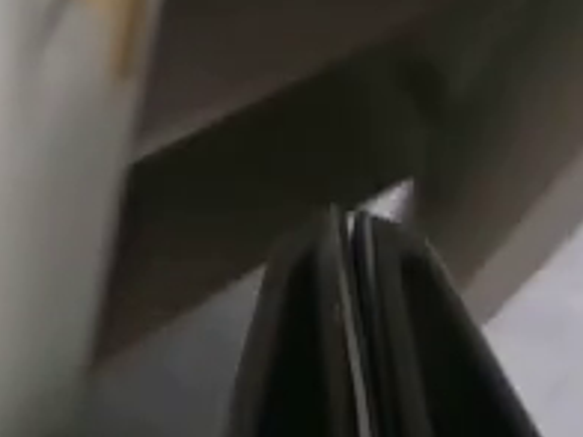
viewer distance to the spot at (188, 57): 22.7 inches
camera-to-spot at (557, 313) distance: 42.1 inches
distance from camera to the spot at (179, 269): 32.5 inches
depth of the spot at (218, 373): 37.2 inches
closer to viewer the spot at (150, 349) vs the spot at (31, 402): The spot at (31, 402)
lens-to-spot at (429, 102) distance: 35.1 inches
